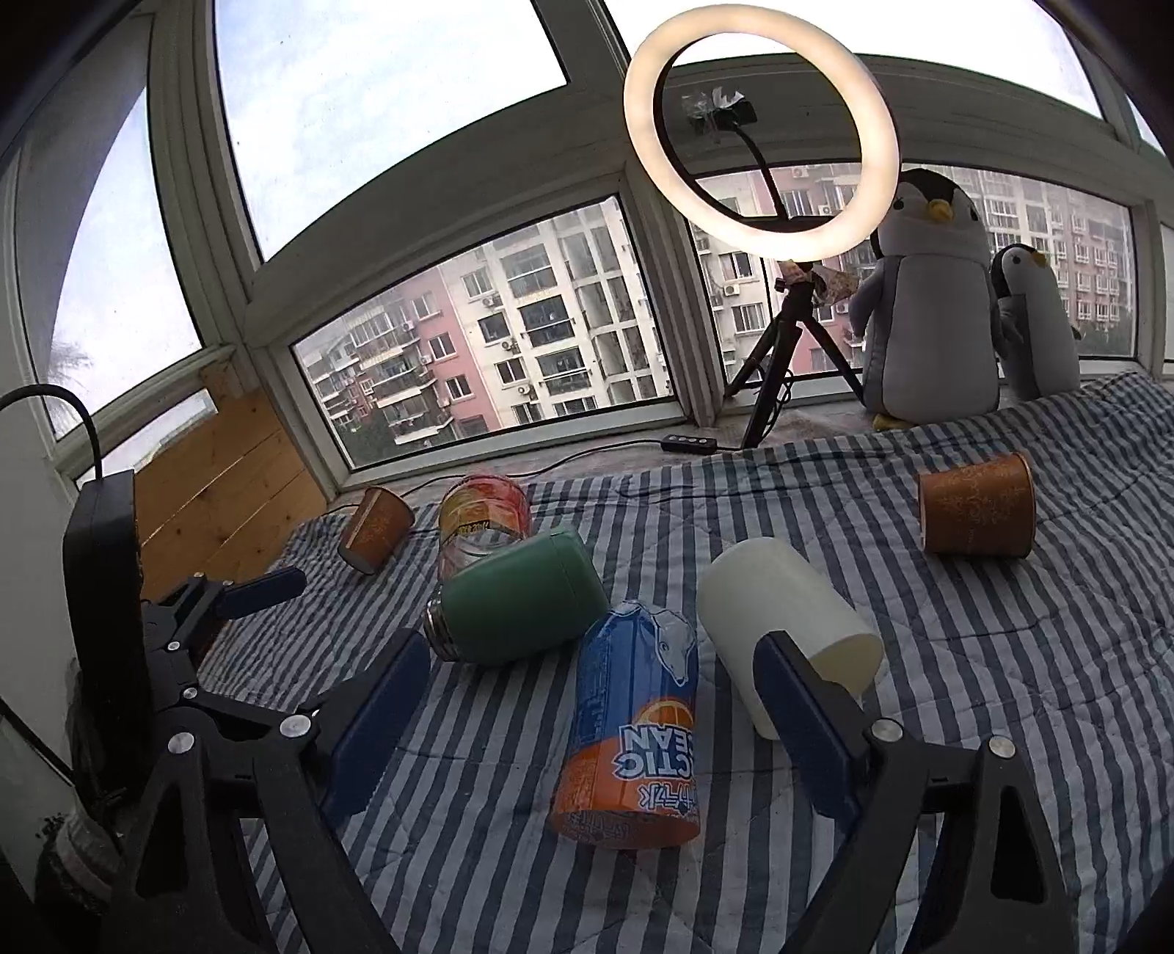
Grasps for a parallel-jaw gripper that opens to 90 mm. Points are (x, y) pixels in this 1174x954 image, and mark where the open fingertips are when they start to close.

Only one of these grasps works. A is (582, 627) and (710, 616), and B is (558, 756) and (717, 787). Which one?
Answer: B

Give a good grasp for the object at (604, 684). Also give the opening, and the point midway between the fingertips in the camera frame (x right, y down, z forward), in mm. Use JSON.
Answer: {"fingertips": [[563, 727], [717, 717]], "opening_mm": 81, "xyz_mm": [25, 109, 210]}

